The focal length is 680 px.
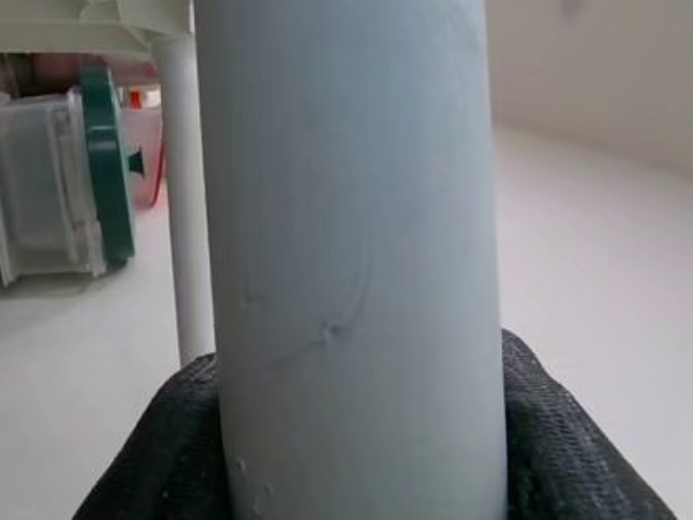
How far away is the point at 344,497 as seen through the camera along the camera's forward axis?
0.060m

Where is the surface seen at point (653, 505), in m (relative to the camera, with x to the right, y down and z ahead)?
(0.028, 0.022, 0.062)

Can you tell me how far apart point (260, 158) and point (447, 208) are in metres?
0.017

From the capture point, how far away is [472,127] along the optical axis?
65 millimetres

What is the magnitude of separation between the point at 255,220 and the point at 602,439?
0.040m

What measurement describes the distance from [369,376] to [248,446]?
0.047ft

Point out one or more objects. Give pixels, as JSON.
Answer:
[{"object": "green lid", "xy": [105, 165]}]

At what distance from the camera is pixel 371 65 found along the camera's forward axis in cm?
5.9

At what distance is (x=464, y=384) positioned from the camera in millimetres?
63

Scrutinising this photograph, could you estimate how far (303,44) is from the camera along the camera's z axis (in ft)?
0.194

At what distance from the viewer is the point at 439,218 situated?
2.42 inches

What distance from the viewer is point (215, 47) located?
0.209 ft

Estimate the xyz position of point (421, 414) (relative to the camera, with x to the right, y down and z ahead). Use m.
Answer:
(0.007, 0.014, 0.060)

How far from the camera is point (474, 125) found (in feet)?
0.213
